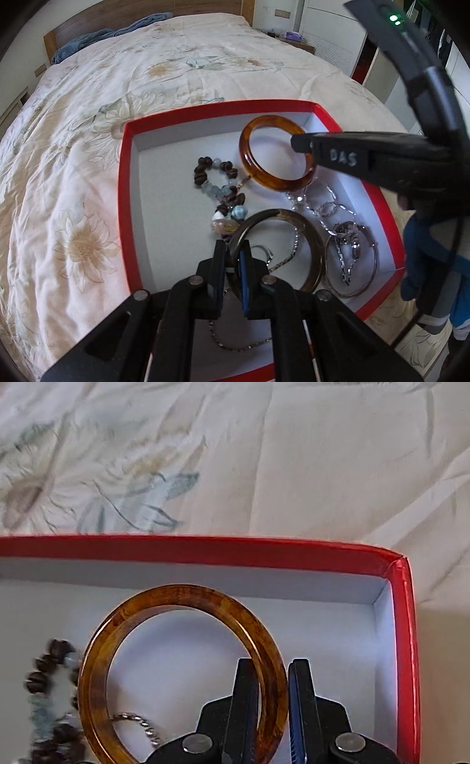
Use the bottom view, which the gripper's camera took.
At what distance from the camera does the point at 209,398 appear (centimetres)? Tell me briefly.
Approximately 24.1 cm.

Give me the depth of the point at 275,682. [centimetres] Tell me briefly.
Somewhere near 11.5 cm.

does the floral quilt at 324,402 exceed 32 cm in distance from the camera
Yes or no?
no

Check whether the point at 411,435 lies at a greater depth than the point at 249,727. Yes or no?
yes

